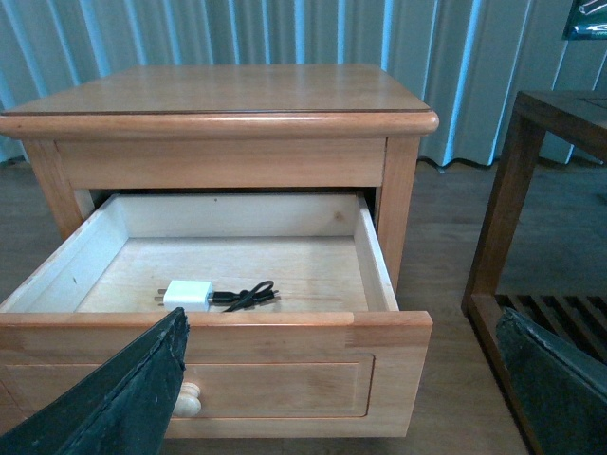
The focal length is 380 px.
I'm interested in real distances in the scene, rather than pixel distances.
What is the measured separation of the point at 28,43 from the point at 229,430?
159.4 cm

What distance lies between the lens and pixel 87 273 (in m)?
0.448

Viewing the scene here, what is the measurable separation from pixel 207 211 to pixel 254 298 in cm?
15.7

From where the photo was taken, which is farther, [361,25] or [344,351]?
[361,25]

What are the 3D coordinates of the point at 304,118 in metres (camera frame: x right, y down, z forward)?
(0.001, -0.121, 0.401)

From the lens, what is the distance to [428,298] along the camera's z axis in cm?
90.4

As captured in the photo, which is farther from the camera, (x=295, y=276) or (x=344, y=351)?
(x=295, y=276)

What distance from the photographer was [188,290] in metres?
0.430

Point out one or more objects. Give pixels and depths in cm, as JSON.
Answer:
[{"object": "dark wooden rack", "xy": [531, 142], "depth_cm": 63.4}, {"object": "knob", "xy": [187, 403], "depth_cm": 28.1}]

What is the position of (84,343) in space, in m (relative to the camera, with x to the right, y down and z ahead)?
(-0.161, 0.082, 0.274)

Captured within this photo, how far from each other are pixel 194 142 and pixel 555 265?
3.418 feet

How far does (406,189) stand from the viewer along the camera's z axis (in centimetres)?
45.4

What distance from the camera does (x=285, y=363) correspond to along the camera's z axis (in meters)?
0.285

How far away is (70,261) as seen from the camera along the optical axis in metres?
0.415

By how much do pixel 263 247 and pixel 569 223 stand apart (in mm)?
1177

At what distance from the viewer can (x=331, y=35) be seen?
1.421 meters

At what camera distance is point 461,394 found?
0.672 metres
